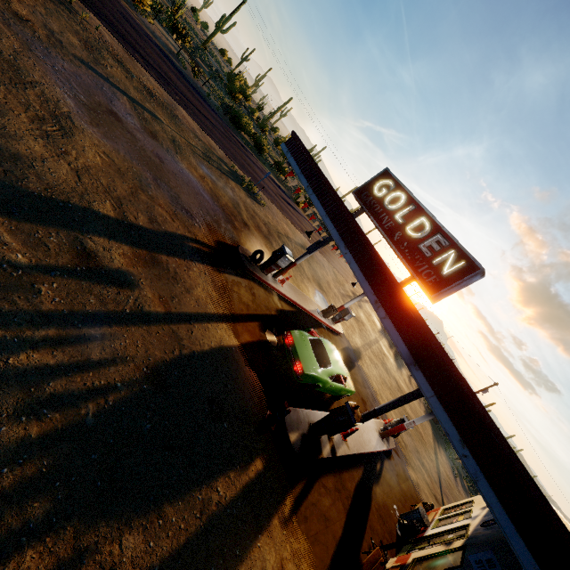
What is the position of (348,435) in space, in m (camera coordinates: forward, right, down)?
(10.65, 2.38, 5.61)

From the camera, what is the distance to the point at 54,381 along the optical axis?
4160 mm

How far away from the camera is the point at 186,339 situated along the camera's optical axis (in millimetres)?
6875

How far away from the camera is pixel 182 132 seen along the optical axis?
14766 mm

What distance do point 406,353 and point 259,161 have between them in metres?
29.1

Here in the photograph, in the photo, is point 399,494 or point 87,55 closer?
point 87,55

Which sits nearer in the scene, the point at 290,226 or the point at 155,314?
the point at 155,314

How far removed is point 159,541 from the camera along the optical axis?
4.15m

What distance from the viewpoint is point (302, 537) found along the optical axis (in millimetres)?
6523

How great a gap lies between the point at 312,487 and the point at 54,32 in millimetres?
16540

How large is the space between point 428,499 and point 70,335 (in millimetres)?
20032

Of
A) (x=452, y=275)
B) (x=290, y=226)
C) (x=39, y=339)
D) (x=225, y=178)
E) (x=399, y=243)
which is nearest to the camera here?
(x=39, y=339)

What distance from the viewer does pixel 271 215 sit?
21.2 m

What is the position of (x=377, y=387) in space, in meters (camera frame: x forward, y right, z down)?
(20.72, 6.70, 7.48)

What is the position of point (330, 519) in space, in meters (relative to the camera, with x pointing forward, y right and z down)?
(7.73, 1.24, 6.37)

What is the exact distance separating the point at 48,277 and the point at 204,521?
16.3 ft

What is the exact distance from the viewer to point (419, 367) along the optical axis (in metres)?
5.78

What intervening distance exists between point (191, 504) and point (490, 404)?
7382cm

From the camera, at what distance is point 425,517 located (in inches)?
443

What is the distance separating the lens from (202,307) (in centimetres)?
815

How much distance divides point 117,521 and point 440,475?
25848 mm

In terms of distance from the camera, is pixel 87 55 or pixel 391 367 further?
pixel 391 367

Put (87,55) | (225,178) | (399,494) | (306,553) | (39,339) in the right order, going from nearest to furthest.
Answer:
(39,339) → (306,553) → (87,55) → (399,494) → (225,178)
